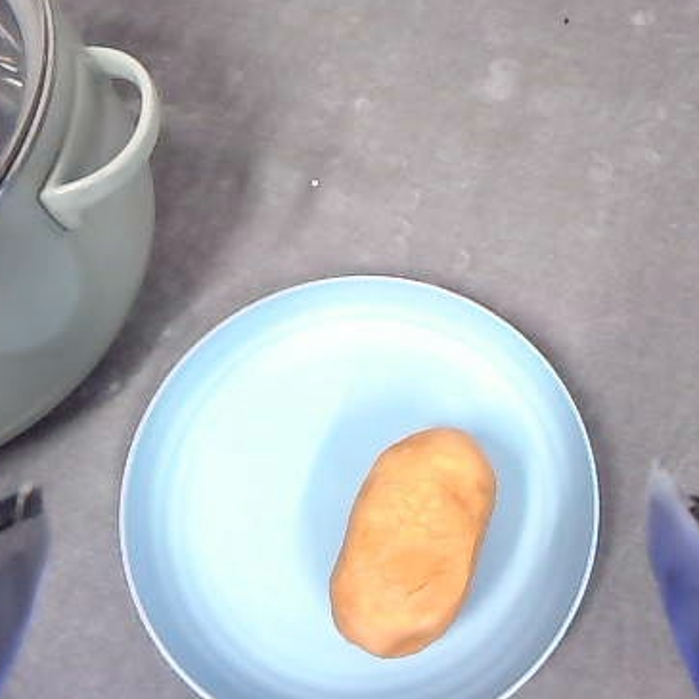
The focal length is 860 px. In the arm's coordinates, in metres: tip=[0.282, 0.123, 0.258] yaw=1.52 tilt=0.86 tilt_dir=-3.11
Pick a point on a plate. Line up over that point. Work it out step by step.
Plate: at (244, 460)
Where the gripper would land: (401, 687)
Gap right in the picture ≈ -0.069 m
Gap up in the picture ≈ 0.095 m
Picture right, in the arm's axes = (cos(yaw), sin(yaw)) = (cos(1.52), sin(1.52)) = (0.051, 0.999)
Picture up, in the arm's axes = (-sin(yaw), cos(yaw)) = (-0.999, 0.051)
Move = gap right · picture right + gap up · picture up = -0.069 · (0.051, 0.999) + 0.095 · (-0.999, 0.051) = (-0.098, -0.064) m
New position = tip + move = (0.282, 0.123) + (-0.098, -0.064) = (0.184, 0.059) m
Length of the move = √((-0.098)² + (-0.064)²) = 0.117 m
Lined up already (within 0.02 m)? 0.117 ≥ 0.02, so no
